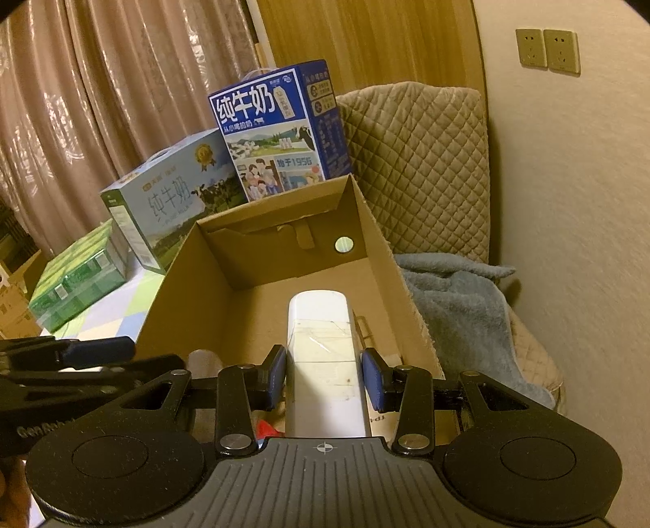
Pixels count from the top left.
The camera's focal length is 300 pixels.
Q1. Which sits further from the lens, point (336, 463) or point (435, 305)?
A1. Point (435, 305) is further away.

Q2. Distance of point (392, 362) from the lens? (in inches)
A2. That's 11.5 inches.

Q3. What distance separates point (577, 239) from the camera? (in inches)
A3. It's about 18.7 inches away.

